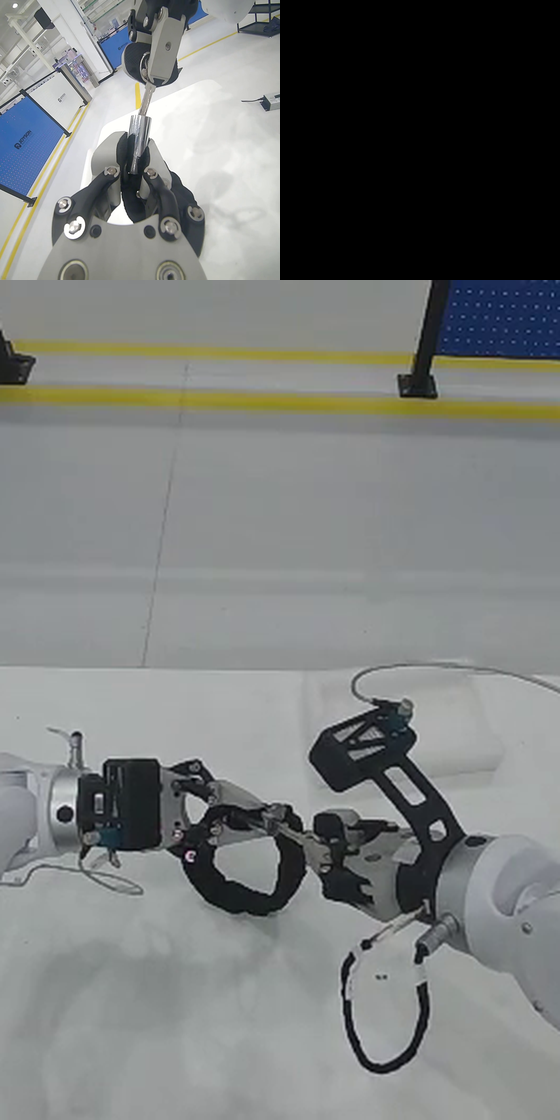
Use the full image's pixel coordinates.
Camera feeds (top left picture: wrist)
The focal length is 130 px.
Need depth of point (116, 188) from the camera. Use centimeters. Approximately 8.3 centimeters.
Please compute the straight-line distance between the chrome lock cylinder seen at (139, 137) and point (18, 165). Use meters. Looks like 2.319 meters.
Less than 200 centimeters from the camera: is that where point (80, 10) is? No.
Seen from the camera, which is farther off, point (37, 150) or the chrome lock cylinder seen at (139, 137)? I'd go with point (37, 150).
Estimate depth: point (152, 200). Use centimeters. The depth is 7.8 centimeters.
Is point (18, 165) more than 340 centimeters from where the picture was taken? No.
